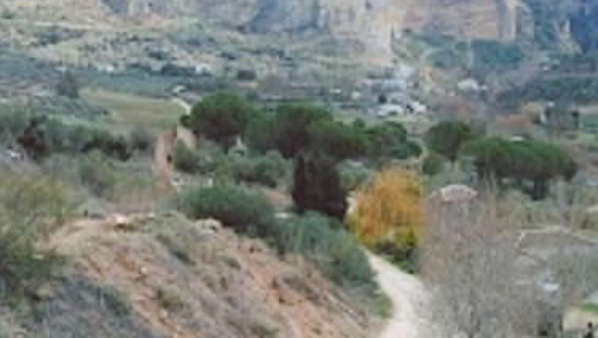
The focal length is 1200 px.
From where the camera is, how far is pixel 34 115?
41502mm

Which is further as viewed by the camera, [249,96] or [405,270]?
[249,96]

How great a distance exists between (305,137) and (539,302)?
87.5 feet

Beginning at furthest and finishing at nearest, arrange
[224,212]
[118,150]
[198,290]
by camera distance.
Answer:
[118,150] > [224,212] > [198,290]

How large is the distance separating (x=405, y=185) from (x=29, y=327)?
28.0m

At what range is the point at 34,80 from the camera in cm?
6978

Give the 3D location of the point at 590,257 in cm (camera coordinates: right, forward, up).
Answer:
(758, 3192, -229)

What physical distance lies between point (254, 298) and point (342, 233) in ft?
34.4

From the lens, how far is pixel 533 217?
118 feet

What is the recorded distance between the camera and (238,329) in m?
22.3

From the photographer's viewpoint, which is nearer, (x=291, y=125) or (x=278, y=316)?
(x=278, y=316)

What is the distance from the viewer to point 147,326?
63.8 feet

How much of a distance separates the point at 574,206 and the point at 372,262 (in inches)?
354

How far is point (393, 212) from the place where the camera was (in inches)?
1671

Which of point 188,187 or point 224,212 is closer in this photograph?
point 224,212

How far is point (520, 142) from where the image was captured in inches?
2073

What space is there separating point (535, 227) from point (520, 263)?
30.7 ft

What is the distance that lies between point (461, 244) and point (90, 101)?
48.0 metres

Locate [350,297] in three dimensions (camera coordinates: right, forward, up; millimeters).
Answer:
(1264, 30361, -3195)

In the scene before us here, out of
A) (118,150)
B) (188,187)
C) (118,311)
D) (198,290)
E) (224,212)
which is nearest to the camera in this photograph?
(118,311)

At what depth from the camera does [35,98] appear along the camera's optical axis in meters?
59.7

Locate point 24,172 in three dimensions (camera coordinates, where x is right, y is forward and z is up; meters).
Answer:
(-4.84, 21.09, -0.08)

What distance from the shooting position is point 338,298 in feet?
96.5
